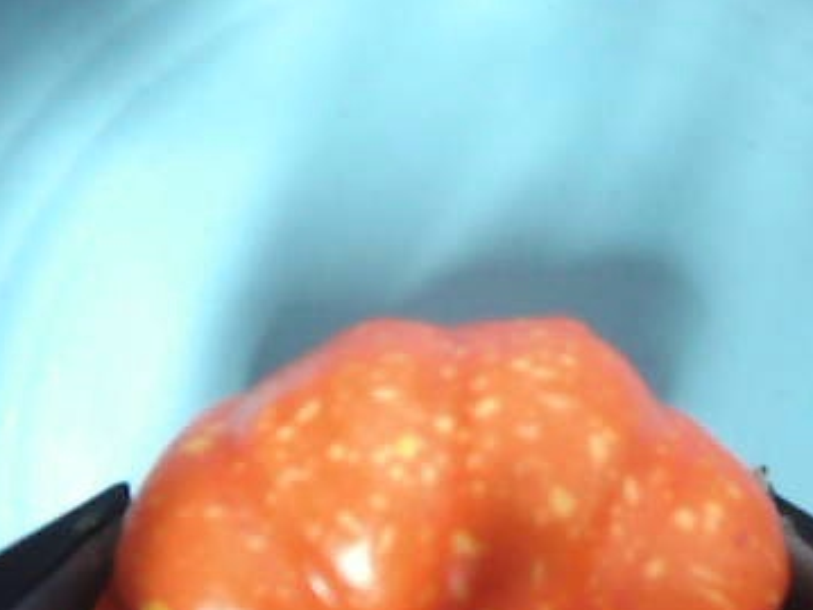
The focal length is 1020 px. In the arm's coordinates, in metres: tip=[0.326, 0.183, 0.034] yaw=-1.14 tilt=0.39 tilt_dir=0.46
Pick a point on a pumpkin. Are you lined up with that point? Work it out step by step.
Pumpkin: pixel (444, 547)
Where the gripper would land: (438, 511)
Error right in the image: about 0.001 m
Error up in the image: about 0.004 m
Image right, in the arm's axes = (cos(yaw), sin(yaw)) = (cos(-1.14), sin(-1.14)) = (0.418, -0.909)
Image up, in the arm's axes = (-sin(yaw), cos(yaw)) = (0.909, 0.418)
Move = error right * image right + error up * image up = 0.001 * (0.418, -0.909) + 0.004 * (0.909, 0.418) = (0.004, 0.001) m
Target = tip + move = (0.326, 0.183) + (0.004, 0.001) = (0.330, 0.184) m
Length of the move = sqrt(0.004^2 + 0.001^2) = 0.004 m
Lined up (within 0.02 m)? 0.004 < 0.02, so yes
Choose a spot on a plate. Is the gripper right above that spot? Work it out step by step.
Plate: pixel (444, 71)
Where the gripper would land: (438, 511)
Error right in the image: about 0.000 m
Error up in the image: about 0.062 m
Image right, in the arm's axes = (cos(yaw), sin(yaw)) = (cos(-1.14), sin(-1.14)) = (0.418, -0.909)
Image up, in the arm's axes = (-sin(yaw), cos(yaw)) = (0.909, 0.418)
Move = error right * image right + error up * image up = 0.000 * (0.418, -0.909) + 0.062 * (0.909, 0.418) = (0.056, 0.026) m
Target = tip + move = (0.326, 0.183) + (0.056, 0.026) = (0.382, 0.209) m
Length of the move = sqrt(0.056^2 + 0.026^2) = 0.062 m
Lined up (within 0.02 m)? 0.062 >= 0.02, so no
